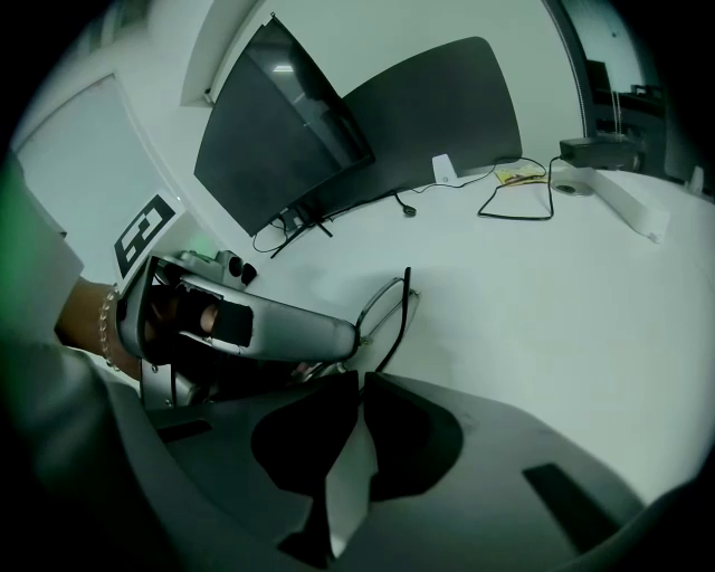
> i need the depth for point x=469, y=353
Looks like 9 cm.
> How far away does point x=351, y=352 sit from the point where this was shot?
The camera is 8 cm from point x=351, y=352.
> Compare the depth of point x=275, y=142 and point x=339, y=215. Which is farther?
It's point x=339, y=215.
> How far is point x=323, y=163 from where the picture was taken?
It's about 30 cm away.
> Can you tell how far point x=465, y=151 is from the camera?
Estimated at 24 cm.
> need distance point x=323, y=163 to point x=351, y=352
The distance is about 37 cm.
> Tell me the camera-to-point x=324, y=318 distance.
Roughly 8 cm from the viewpoint.
